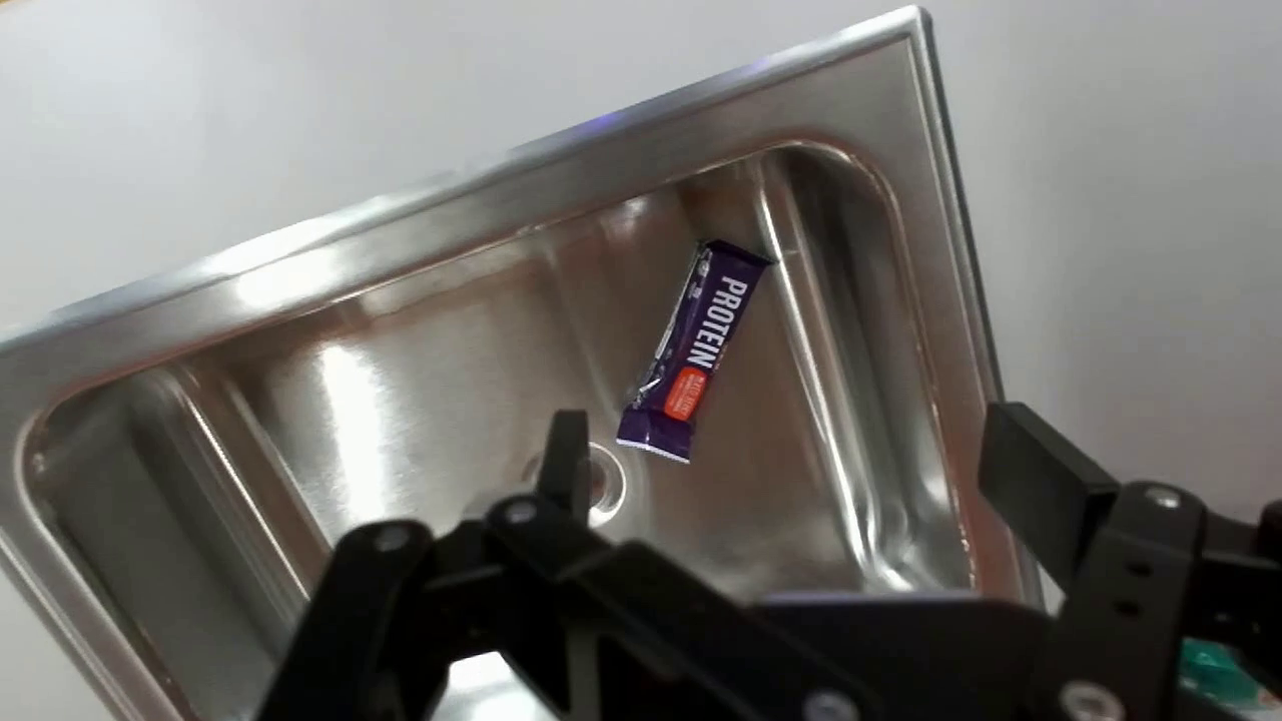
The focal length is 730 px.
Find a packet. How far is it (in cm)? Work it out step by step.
Position in the image: (696, 345)
Edges: (650, 450), (734, 246)
Apparent size = sqrt((734 - 650)**2 + (450 - 246)**2) = 221 px
Real size ~ 13.5 cm
Distance = focal length * real size / apparent size = 730 * 13.5 / 221 = 44.6 cm
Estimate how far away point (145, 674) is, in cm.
36.7
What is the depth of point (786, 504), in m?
0.494
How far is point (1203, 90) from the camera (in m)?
0.325
